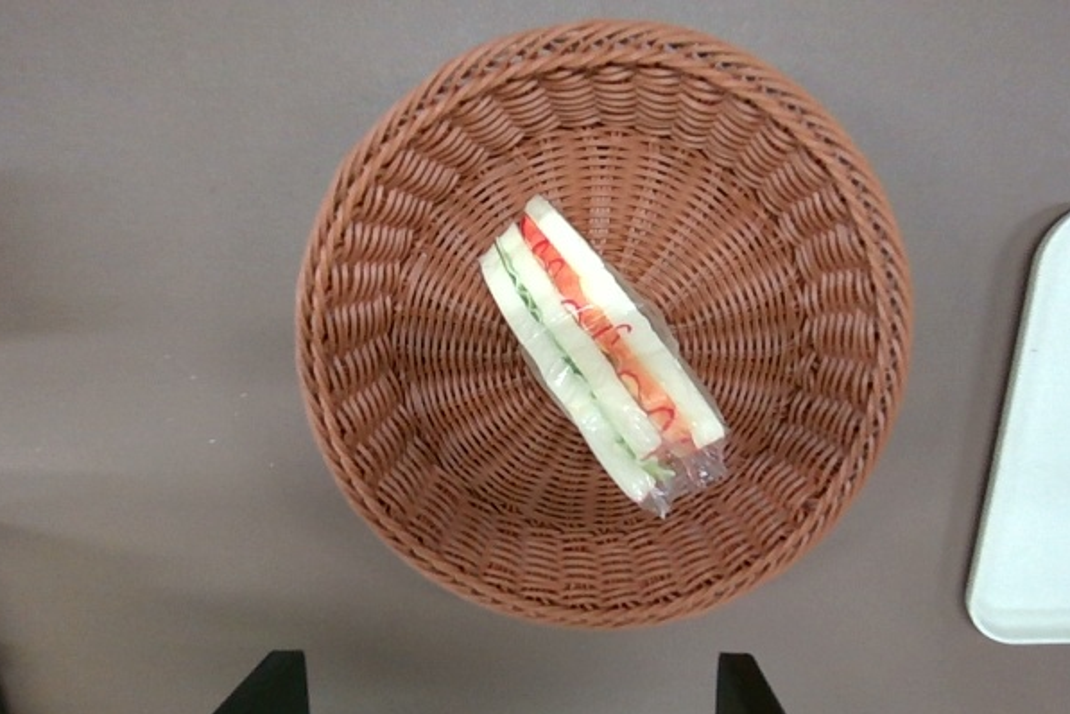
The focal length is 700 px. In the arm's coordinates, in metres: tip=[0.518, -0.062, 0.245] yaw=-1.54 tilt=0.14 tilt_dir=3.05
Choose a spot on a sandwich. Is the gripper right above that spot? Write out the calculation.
Sandwich: at (601, 366)
Going straight down, the gripper lands at: (550, 411)
Error right in the picture ≈ 0.024 m
Error up in the picture ≈ 0.041 m
Picture right, in the arm's axes = (cos(yaw), sin(yaw)) = (cos(-1.54), sin(-1.54)) = (0.031, -1.000)
Picture up, in the arm's axes = (-sin(yaw), cos(yaw)) = (1.000, 0.031)
Move = error right × picture right + error up × picture up = 0.024 × (0.031, -1.000) + 0.041 × (1.000, 0.031) = (0.042, -0.023) m
Target = tip + move = (0.518, -0.062) + (0.042, -0.023) = (0.560, -0.085) m
Length of the move = √(0.042² + (-0.023)²) = 0.048 m
Lined up (within 0.02 m)? 0.048 ≥ 0.02, so no
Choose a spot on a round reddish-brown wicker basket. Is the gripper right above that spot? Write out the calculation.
Round reddish-brown wicker basket: at (388, 451)
Going straight down, the gripper lands at: (550, 411)
Error right in the picture ≈ -0.087 m
Error up in the picture ≈ -0.017 m
Picture right, in the arm's axes = (cos(yaw), sin(yaw)) = (cos(-1.54), sin(-1.54)) = (0.031, -1.000)
Picture up, in the arm's axes = (-sin(yaw), cos(yaw)) = (1.000, 0.031)
Move = error right × picture right + error up × picture up = -0.087 × (0.031, -1.000) + (-0.017) × (1.000, 0.031) = (-0.020, 0.086) m
Target = tip + move = (0.518, -0.062) + (-0.020, 0.086) = (0.498, 0.024) m
Length of the move = √((-0.020)² + 0.086²) = 0.088 m
Lined up (within 0.02 m)? 0.088 ≥ 0.02, so no
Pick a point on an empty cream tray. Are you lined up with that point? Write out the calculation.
Empty cream tray: at (1067, 451)
Going straight down, the gripper lands at: (550, 411)
Error right in the picture ≈ 0.300 m
Error up in the picture ≈ -0.033 m
Picture right, in the arm's axes = (cos(yaw), sin(yaw)) = (cos(-1.54), sin(-1.54)) = (0.031, -1.000)
Picture up, in the arm's axes = (-sin(yaw), cos(yaw)) = (1.000, 0.031)
Move = error right × picture right + error up × picture up = 0.300 × (0.031, -1.000) + (-0.033) × (1.000, 0.031) = (-0.024, -0.301) m
Target = tip + move = (0.518, -0.062) + (-0.024, -0.301) = (0.494, -0.363) m
Length of the move = √((-0.024)² + (-0.301)²) = 0.302 m
Lined up (within 0.02 m)? 0.302 ≥ 0.02, so no
